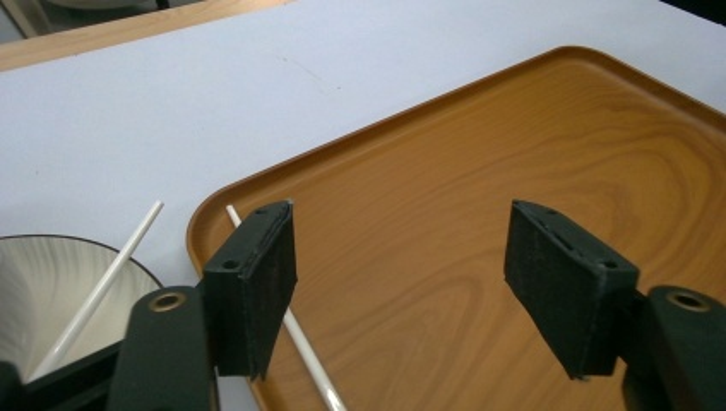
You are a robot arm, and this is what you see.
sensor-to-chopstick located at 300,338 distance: 0.173 metres
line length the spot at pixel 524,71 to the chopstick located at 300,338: 0.290 metres
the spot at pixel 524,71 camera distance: 0.323 metres
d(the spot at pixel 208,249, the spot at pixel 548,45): 0.363 metres
